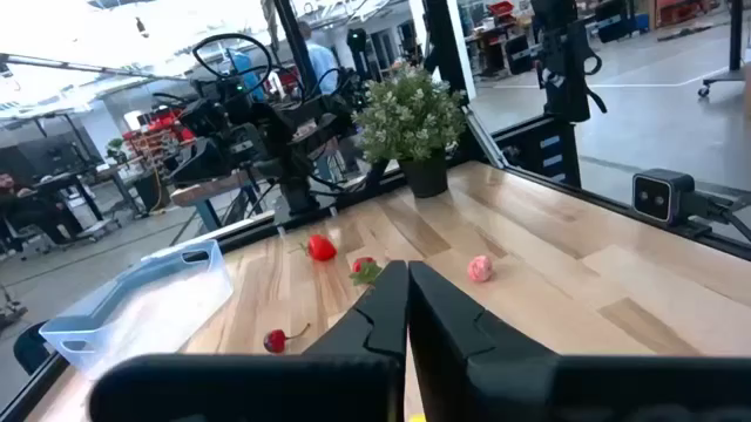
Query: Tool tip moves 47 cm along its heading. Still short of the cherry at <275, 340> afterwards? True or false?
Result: False.
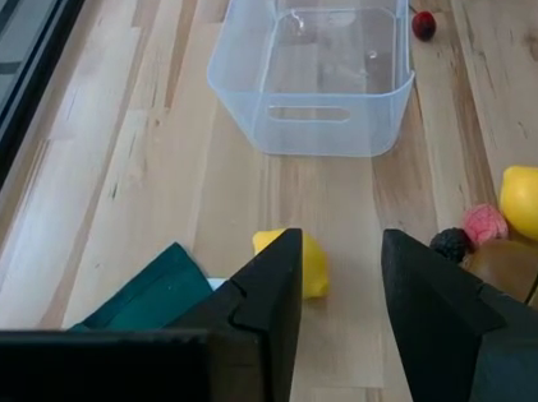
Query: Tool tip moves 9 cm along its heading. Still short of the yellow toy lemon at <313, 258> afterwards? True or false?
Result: True.
